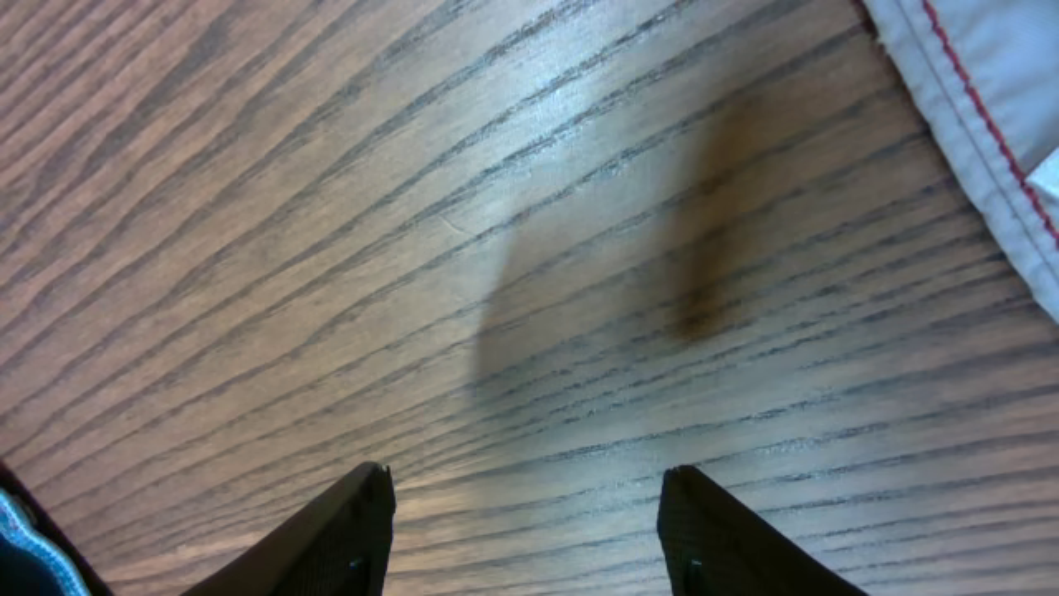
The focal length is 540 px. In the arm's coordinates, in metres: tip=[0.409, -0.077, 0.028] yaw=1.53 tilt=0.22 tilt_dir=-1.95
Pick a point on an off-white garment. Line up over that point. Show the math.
Off-white garment: at (972, 48)
Where the gripper would land: (555, 392)
Gap right in the picture ≈ 0.064 m
Gap up in the picture ≈ 0.074 m
Picture right, in the arm's axes = (cos(yaw), sin(yaw)) = (cos(1.53), sin(1.53)) = (0.041, 0.999)
Picture up, in the arm's axes = (-sin(yaw), cos(yaw)) = (-0.999, 0.041)
Move = gap right · picture right + gap up · picture up = 0.064 · (0.041, 0.999) + 0.074 · (-0.999, 0.041) = (-0.071, 0.067) m
New position = tip + move = (0.409, -0.077) + (-0.071, 0.067) = (0.338, -0.010) m
Length of the move = √((-0.071)² + 0.067²) = 0.098 m
Already lined up (within 0.02 m)? 0.098 ≥ 0.02, so no
